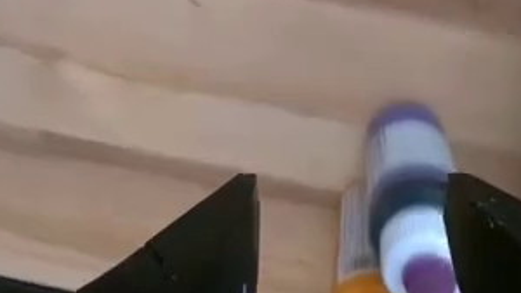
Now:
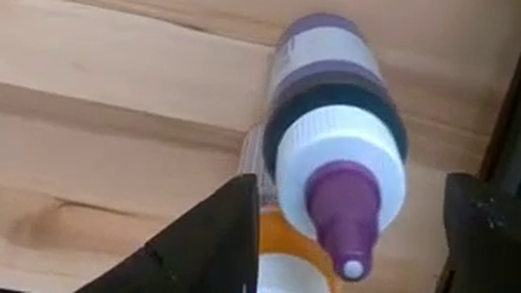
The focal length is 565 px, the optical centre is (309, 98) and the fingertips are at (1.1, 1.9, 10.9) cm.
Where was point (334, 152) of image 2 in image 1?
[425, 246]
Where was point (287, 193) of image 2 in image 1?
[389, 269]
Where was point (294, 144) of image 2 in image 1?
[393, 231]
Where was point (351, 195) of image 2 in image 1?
[437, 283]
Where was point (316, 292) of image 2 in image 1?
out of view
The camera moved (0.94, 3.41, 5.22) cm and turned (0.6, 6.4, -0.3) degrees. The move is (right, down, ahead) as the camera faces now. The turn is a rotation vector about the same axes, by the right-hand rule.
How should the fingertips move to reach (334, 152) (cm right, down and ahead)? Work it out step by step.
Same point in image 1: (425, 246)
Lens distortion: small
With the camera's turn undone = (425, 246) rotated by (-0.6, -6.4, 0.3) degrees = (360, 250)
Parallax in y = 250 - 152 = 98 px
Pixels from centre = 250 - 98 = 152 px
Depth = (focal length * move down - pixels from centre * move ahead) / parallax = (565 * 3.41 - 152 * 5.22) / 98 = (1926.65 - 793.44) / 98 = 1133.21 / 98 = 11.6 cm
Right of the camera = (x - centre x) * depth / focal length = (334 - 309) * 11.6 / 565 = 0.5 cm
Down from the camera = (y - centre y) * depth / focal length = (152 - 98) * 11.6 / 565 = 1.1 cm
From the fingertips = (right, down, depth) - fingertips = (0.5, 1.1, 11.6) - (1.1, 1.9, 10.9) = (-0.6, -0.8, 0.7) cm
Between the fingers? maybe
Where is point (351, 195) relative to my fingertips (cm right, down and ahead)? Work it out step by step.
Same point in image 1: (437, 283)
Lens distortion: small
With the camera's turn undone = (437, 283) rotated by (-0.6, -6.4, 0.3) degrees = (371, 287)
Parallax in y = 287 - 195 = 92 px
Pixels from centre = 287 - 98 = 189 px
Depth = (focal length * move down - pixels from centre * move ahead) / parallax = (565 * 3.41 - 189 * 5.22) / 92 = (1926.65 - 986.58) / 92 = 940.07 / 92 = 10.2 cm
Right of the camera = (x - centre x) * depth / focal length = (351 - 309) * 10.2 / 565 = 0.8 cm
Down from the camera = (y - centre y) * depth / focal length = (195 - 98) * 10.2 / 565 = 1.8 cm
From the fingertips = (right, down, depth) - fingertips = (0.8, 1.8, 10.2) - (1.1, 1.9, 10.9) = (-0.3, -0.1, -0.7) cm
Between the fingers? yes
